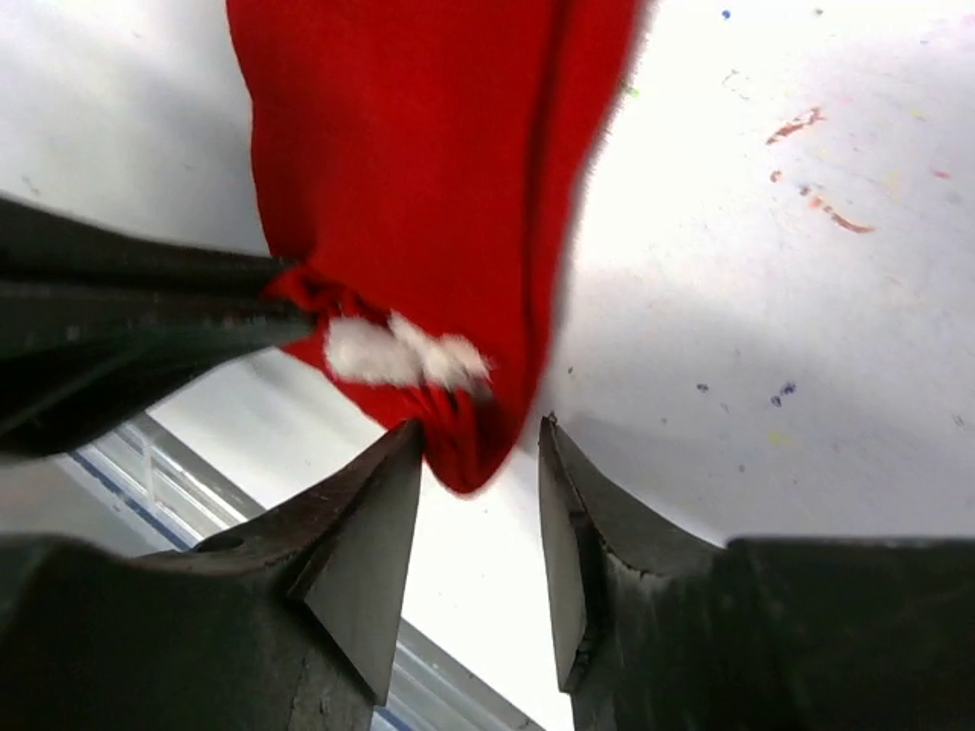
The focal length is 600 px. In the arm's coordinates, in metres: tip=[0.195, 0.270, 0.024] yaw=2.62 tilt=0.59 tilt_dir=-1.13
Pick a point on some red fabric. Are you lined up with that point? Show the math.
Red fabric: at (424, 128)
Spot straight below the gripper: (481, 433)
Offset right in the picture ≈ -0.014 m
Offset up in the picture ≈ 0.071 m
Picture right, in the arm's axes = (cos(yaw), sin(yaw)) = (cos(2.62), sin(2.62)) = (-0.867, 0.498)
Picture up, in the arm's axes = (-sin(yaw), cos(yaw)) = (-0.498, -0.867)
Move = offset right · picture right + offset up · picture up = -0.014 · (-0.867, 0.498) + 0.071 · (-0.498, -0.867) = (-0.023, -0.069) m
New position = tip + move = (0.195, 0.270) + (-0.023, -0.069) = (0.172, 0.201) m
Distance to move = √((-0.023)² + (-0.069)²) = 0.073 m
Lined up (within 0.02 m)? 0.073 ≥ 0.02, so no
